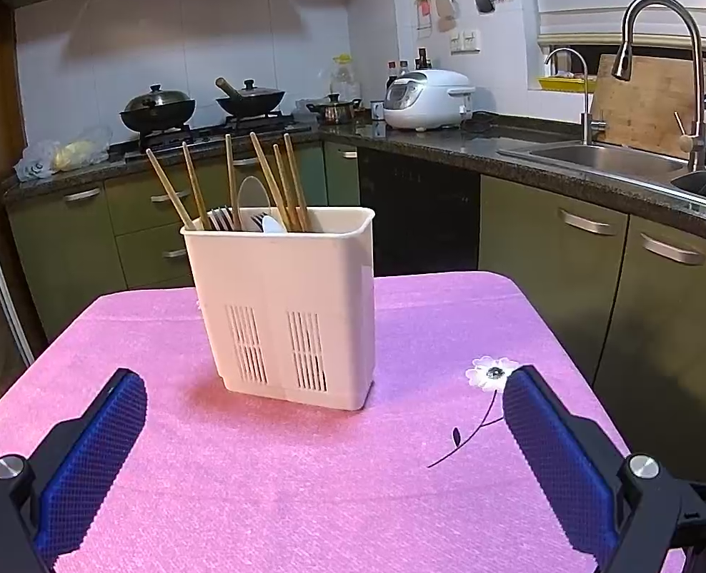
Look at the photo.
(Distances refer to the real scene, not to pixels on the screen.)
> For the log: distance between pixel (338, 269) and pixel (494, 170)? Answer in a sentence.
Measured point to point, pixel (338, 269) and pixel (494, 170) are 0.756 metres apart.
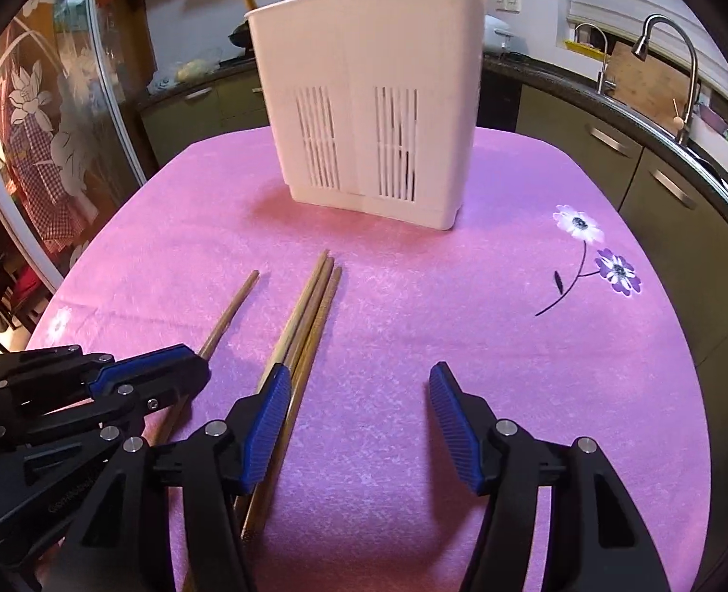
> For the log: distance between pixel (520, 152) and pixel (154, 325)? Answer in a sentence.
Measured point to point, pixel (520, 152) and pixel (154, 325) are 0.408 metres apart.
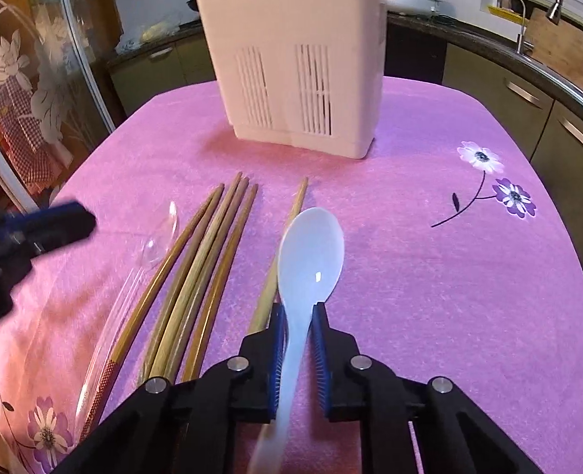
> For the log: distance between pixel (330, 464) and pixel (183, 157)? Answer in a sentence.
Measured point to point, pixel (330, 464) and pixel (183, 157) are 0.273 metres apart.
